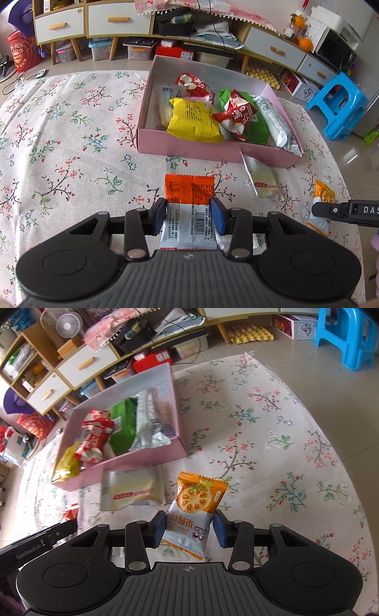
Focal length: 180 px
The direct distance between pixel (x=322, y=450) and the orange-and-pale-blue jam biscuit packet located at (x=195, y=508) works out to 17.8 centimetres.
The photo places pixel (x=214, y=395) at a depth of 27.5 centimetres.
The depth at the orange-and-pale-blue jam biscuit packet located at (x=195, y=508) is 13.4 centimetres.
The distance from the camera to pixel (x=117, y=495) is 21.4 centimetres.
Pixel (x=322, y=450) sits 17.6 centimetres from the camera.
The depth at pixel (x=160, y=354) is 84.9 centimetres.
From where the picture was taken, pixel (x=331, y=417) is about 51.8 centimetres away.
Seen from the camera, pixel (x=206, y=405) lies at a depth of 27.0 centimetres.
